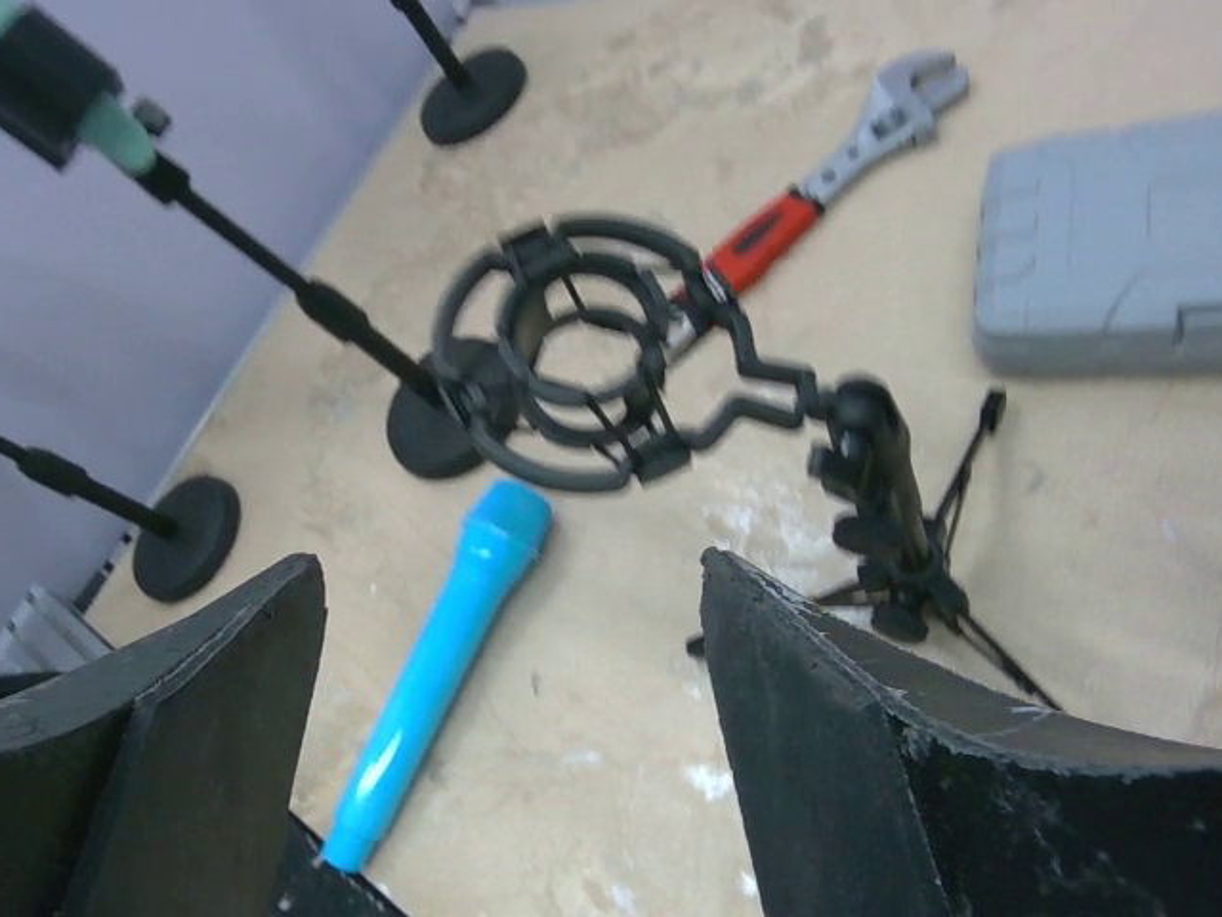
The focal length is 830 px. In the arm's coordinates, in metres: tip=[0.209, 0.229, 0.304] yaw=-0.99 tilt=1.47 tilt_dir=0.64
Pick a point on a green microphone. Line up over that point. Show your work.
Green microphone: at (100, 119)
Going straight down, the gripper lands at: (844, 884)
Error right in the image: about -0.173 m
Error up in the image: about 0.252 m
Image right, in the arm's axes = (cos(yaw), sin(yaw)) = (cos(-0.99), sin(-0.99)) = (0.549, -0.836)
Image up, in the arm's axes = (-sin(yaw), cos(yaw)) = (0.836, 0.549)
Move = error right * image right + error up * image up = -0.173 * (0.549, -0.836) + 0.252 * (0.836, 0.549) = (0.116, 0.283) m
Target = tip + move = (0.209, 0.229) + (0.116, 0.283) = (0.325, 0.512) m
Length of the move = sqrt(0.116^2 + 0.283^2) = 0.306 m
Lined up before moving (within 0.02 m)? 0.306 >= 0.02, so no
